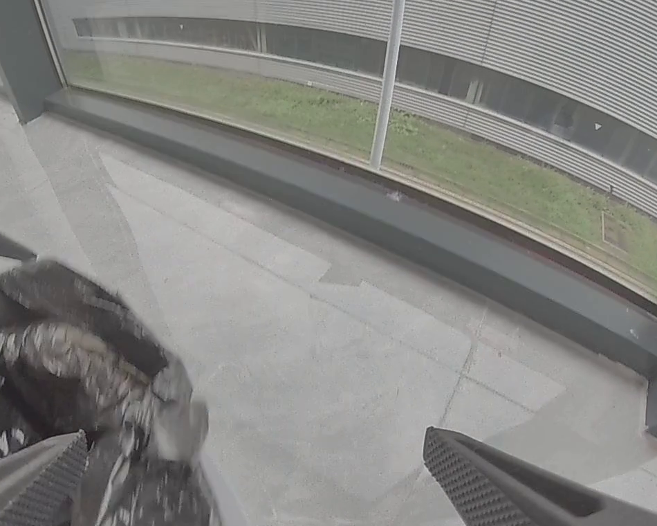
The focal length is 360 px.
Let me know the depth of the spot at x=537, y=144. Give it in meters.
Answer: From where the picture was taken, the spot at x=537, y=144 is about 0.408 m away.
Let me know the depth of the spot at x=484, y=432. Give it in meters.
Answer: From where the picture was taken, the spot at x=484, y=432 is about 0.358 m away.
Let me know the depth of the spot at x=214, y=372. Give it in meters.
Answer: From where the picture was taken, the spot at x=214, y=372 is about 0.369 m away.
